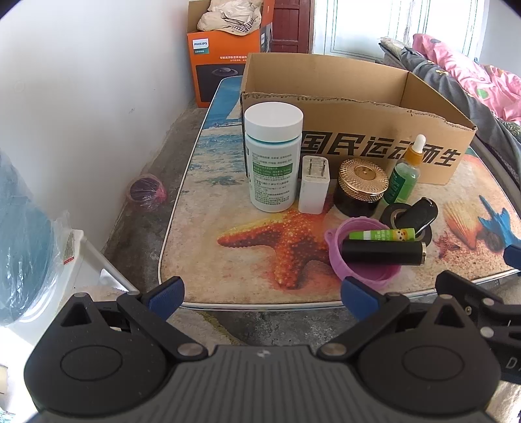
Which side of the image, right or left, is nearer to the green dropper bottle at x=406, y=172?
Right.
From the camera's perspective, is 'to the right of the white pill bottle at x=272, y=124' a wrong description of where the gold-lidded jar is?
No.
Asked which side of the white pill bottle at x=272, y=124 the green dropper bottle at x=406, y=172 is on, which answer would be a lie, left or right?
Left.
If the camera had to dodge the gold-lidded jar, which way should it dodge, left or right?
Left.
